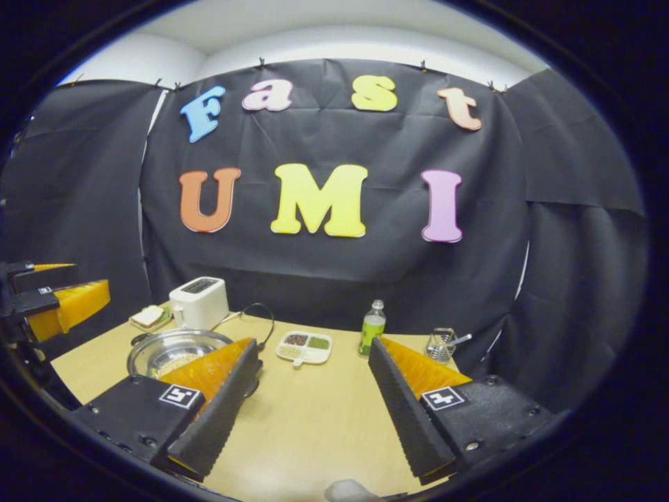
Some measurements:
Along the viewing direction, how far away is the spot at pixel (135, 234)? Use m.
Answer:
Maybe 0.677 metres.
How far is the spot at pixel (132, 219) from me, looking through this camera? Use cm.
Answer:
That's 66.6 centimetres.
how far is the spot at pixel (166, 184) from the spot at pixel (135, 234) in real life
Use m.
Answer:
It's about 0.298 metres.
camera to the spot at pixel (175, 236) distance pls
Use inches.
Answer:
31.5 inches, roughly.
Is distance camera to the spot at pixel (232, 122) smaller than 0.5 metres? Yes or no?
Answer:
no
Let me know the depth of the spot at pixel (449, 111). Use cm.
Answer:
It's about 69.1 centimetres away.
